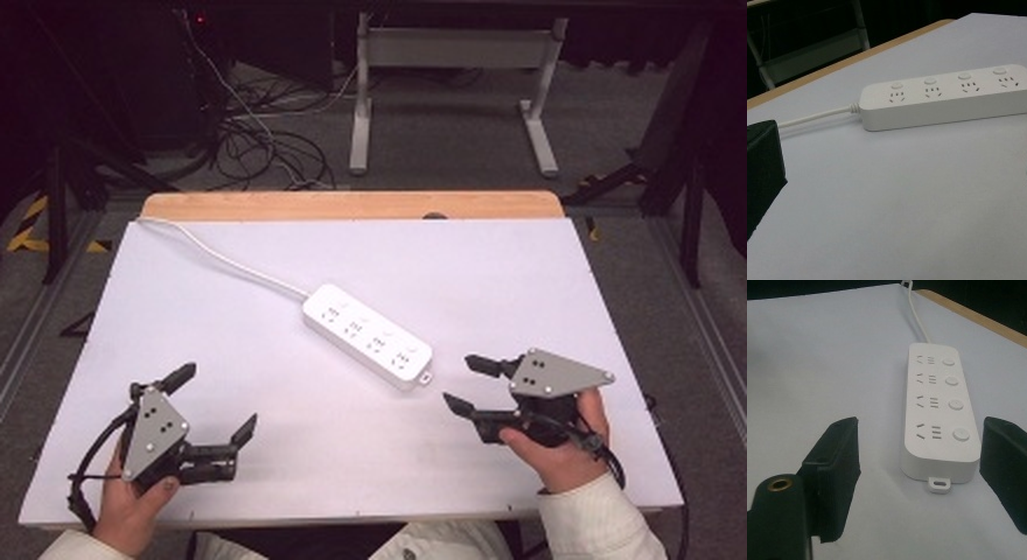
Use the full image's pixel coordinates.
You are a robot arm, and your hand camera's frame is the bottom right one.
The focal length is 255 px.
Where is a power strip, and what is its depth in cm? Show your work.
Location: (939, 412)
Edges: (904, 411), (973, 417)
Size in the image = √((973 - 904)² + (417 - 411)²) = 69 px
Real size ≈ 6.6 cm
Depth = focal length × real size / size in the image = 255 × 6.6 / 69 = 24.4 cm
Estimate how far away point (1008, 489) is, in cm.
8.0
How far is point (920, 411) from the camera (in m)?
0.24
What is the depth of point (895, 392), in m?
0.31
